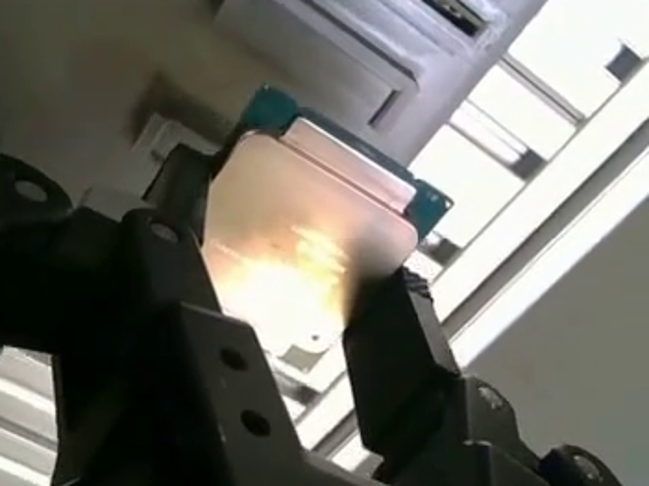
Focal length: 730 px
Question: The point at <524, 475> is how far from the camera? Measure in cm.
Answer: 9.6 centimetres.

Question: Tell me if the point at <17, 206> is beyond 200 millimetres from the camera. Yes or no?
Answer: no

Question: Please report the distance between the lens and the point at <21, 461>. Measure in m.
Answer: Depth: 0.291 metres.

